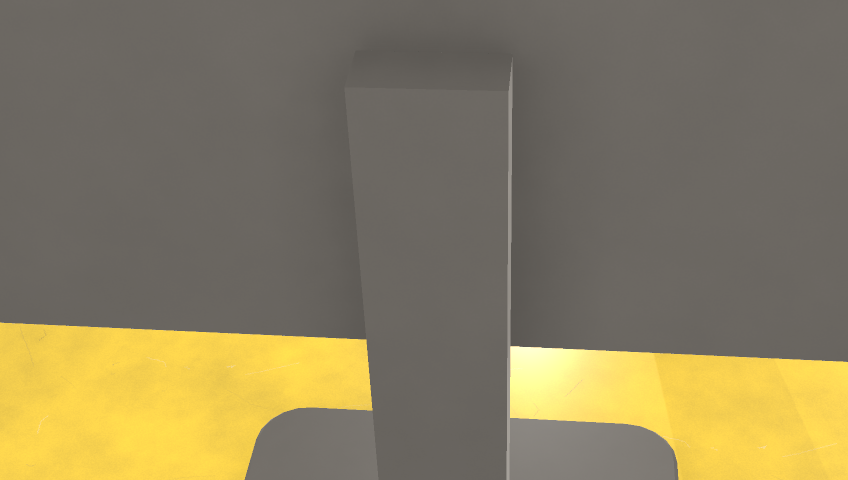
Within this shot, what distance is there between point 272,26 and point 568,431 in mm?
310

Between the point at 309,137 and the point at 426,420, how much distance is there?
0.424 feet

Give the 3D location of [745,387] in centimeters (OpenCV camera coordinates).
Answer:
(17.8, 8.2, 69.6)

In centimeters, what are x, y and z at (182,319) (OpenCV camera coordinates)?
(-10.2, 3.4, 53.2)

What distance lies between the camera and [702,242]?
47.8cm

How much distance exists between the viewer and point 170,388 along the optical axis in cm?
71.2

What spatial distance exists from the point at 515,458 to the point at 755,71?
283 mm

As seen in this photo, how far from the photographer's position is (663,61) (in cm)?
43.2

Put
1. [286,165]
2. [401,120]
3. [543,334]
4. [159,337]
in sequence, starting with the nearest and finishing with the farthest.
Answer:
[401,120] < [286,165] < [543,334] < [159,337]

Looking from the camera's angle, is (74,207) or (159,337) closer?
(74,207)

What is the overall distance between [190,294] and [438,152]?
5.72 inches

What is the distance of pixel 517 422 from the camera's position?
667mm

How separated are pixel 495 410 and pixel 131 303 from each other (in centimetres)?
15.9

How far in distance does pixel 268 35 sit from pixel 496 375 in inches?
6.27

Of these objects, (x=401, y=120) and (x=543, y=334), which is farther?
(x=543, y=334)

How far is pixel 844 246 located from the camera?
0.472 m

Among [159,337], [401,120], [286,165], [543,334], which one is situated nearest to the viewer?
[401,120]

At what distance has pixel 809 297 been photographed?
0.488 meters

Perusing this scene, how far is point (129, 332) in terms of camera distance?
2.463 feet

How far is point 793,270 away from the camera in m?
0.481

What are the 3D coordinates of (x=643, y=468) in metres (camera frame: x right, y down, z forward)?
(0.111, 0.116, 0.639)

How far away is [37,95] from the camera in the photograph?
0.469m

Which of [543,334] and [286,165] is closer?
[286,165]
